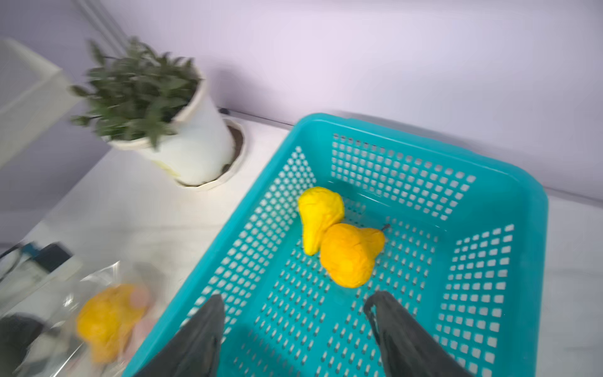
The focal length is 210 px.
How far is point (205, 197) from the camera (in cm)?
39.4
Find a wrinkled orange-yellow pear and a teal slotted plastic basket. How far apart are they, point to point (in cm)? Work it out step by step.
Wrinkled orange-yellow pear: at (321, 203), depth ≈ 27.5 cm
Teal slotted plastic basket: at (461, 206), depth ≈ 25.1 cm
Offset in the image plane ≈ 16.5 cm
Depth offset = 27.5 - 25.1 = 2.4 cm
Total distance = sqrt(offset in the image plane^2 + depth offset^2) = sqrt(16.5^2 + 2.4^2) = 16.7 cm
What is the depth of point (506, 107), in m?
0.26
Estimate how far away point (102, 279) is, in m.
0.35
